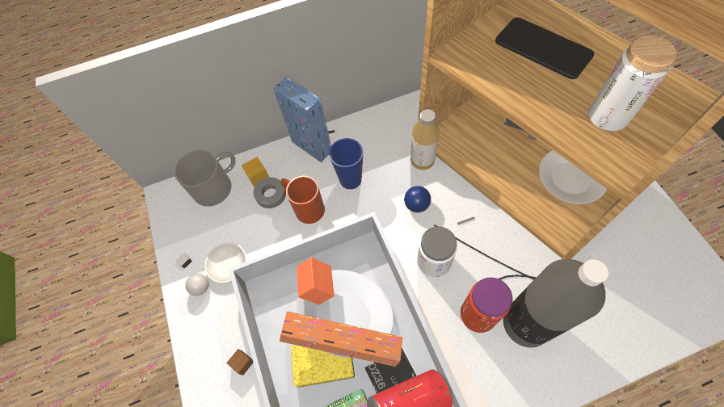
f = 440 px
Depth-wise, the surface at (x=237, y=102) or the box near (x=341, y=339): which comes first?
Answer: The box near (x=341, y=339).
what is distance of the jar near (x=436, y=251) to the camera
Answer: 78.3 centimeters.
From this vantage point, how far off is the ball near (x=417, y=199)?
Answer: 89.1 centimeters.
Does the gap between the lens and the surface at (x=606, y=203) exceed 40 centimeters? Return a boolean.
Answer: True
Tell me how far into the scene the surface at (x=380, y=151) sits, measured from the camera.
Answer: 101.4 centimeters.
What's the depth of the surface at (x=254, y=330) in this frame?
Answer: 80.3 centimeters.
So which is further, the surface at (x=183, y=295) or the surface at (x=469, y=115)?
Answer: The surface at (x=469, y=115).
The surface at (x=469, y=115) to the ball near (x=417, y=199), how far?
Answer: 28.0 centimeters.
